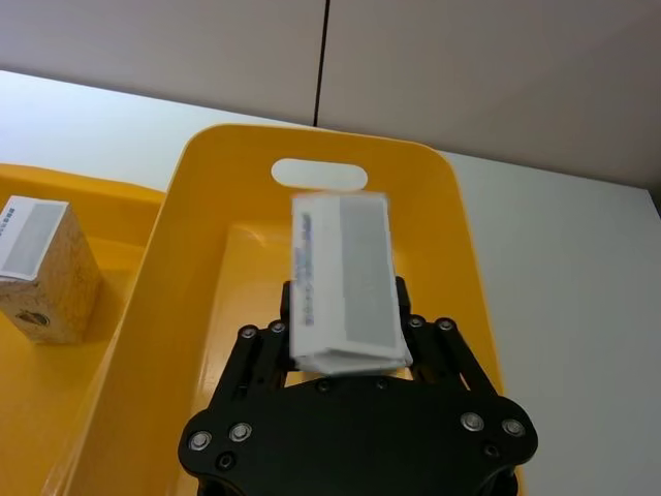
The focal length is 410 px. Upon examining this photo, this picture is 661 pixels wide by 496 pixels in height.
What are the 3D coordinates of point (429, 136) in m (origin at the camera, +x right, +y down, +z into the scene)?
(0.110, -0.125, 0.461)

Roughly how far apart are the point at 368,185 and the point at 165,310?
18.7 centimetres

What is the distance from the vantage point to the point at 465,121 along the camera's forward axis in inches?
17.22

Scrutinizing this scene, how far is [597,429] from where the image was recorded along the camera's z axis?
0.335 m

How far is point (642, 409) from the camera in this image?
0.353m

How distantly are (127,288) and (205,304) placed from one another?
0.066m

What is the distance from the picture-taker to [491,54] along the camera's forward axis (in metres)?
0.371

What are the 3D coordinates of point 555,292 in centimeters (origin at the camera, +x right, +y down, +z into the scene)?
(22.5, 4.6, 40.7)

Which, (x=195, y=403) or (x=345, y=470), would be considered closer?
(x=345, y=470)

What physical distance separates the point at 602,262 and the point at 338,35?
1.208 feet

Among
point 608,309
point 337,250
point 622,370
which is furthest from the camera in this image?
point 608,309

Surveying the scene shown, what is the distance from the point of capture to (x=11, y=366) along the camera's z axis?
28.3cm

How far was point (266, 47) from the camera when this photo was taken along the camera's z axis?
409mm

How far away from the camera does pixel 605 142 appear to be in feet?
1.455

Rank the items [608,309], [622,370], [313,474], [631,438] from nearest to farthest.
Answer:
[313,474]
[631,438]
[622,370]
[608,309]

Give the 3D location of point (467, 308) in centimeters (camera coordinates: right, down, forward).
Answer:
(8.6, 3.9, 25.7)

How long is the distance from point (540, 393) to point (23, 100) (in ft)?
1.963

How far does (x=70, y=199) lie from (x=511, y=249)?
41.0cm

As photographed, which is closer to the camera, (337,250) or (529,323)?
(337,250)

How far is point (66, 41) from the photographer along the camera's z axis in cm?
44.3

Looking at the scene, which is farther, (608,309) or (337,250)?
(608,309)

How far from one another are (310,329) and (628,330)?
0.408m

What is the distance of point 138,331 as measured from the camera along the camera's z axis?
22.1 centimetres
